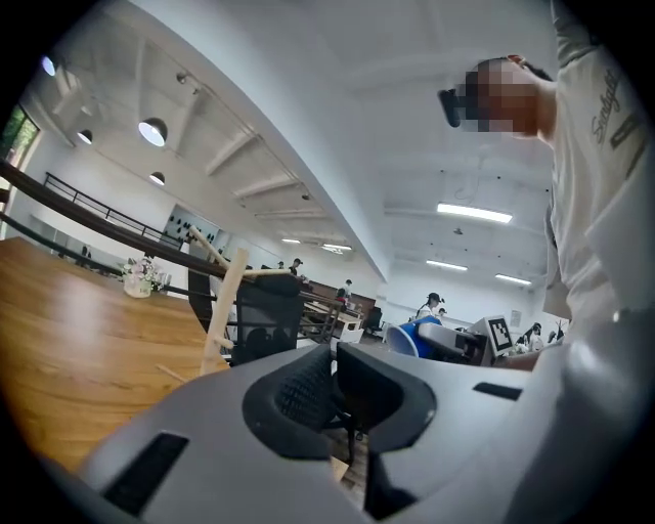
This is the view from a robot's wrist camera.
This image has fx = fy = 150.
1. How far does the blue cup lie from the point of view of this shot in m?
0.18
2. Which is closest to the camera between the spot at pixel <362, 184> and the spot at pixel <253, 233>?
spot at pixel <362, 184>
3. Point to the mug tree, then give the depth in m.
<223, 308>, 0.17 m
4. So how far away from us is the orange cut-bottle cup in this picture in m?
Can't see any orange cut-bottle cup.
